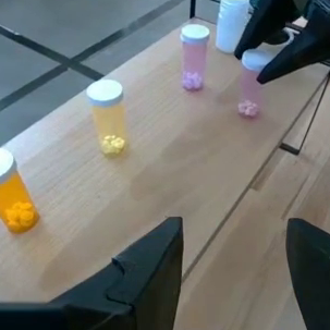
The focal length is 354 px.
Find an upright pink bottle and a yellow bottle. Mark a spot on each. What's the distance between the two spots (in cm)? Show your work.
Upright pink bottle: at (249, 83), depth: about 35.3 cm
Yellow bottle: at (107, 118), depth: about 27.2 cm
Offset across the image: about 12.9 cm
Depth offset = 35.3 - 27.2 = 8.1 cm
Total distance = sqrt(offset across the image^2 + depth offset^2) = sqrt(12.9^2 + 8.1^2) = 15.2 cm
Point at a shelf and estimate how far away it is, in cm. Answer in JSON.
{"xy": [175, 150], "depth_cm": 30.8}
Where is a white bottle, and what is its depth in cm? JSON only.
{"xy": [234, 20], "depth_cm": 39.5}
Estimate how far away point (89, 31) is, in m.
2.248
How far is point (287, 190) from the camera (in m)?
0.480
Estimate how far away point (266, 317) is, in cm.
36.6
